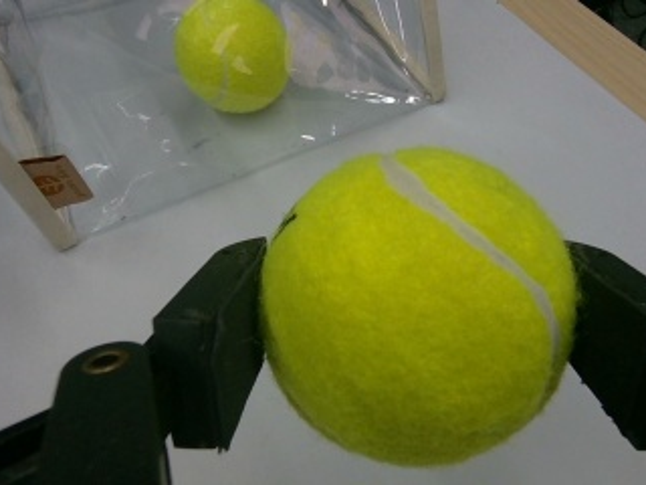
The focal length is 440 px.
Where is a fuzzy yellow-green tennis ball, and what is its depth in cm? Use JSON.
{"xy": [418, 281], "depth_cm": 6.9}
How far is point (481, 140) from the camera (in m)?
0.287
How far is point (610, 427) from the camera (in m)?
0.205
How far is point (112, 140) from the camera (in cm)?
26.8
